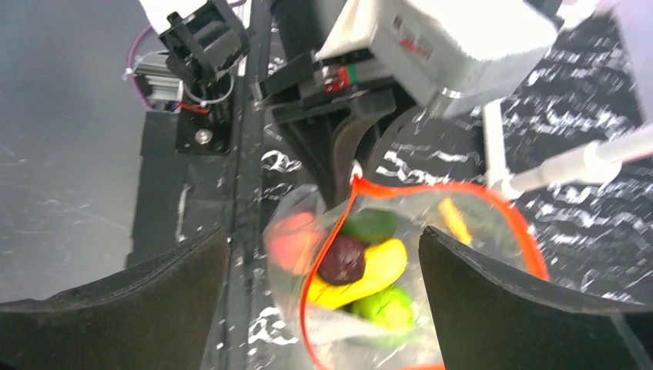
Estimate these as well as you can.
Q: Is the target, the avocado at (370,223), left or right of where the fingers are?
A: Right.
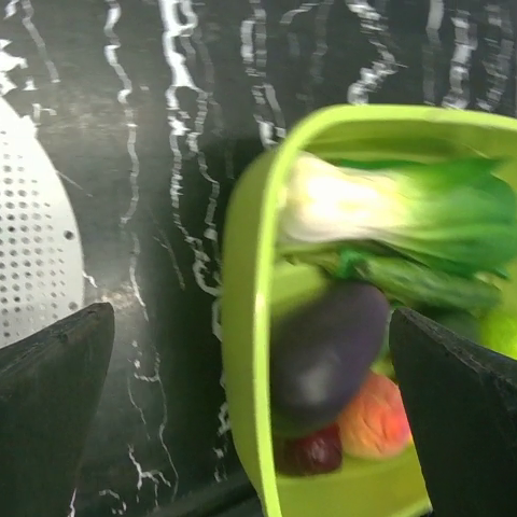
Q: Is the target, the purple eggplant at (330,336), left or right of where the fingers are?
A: Right.
